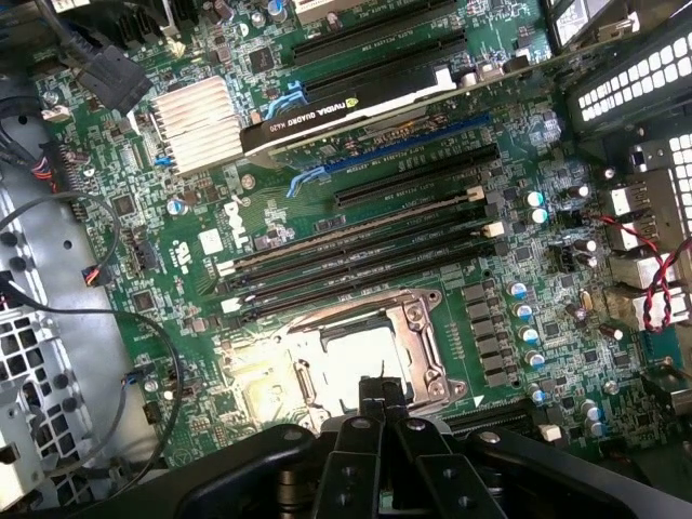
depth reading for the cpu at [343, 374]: 0.243 m.
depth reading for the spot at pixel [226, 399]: 0.260 m.
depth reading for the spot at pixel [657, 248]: 0.211 m.
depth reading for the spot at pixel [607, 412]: 0.239 m.
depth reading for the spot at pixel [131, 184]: 0.250 m.
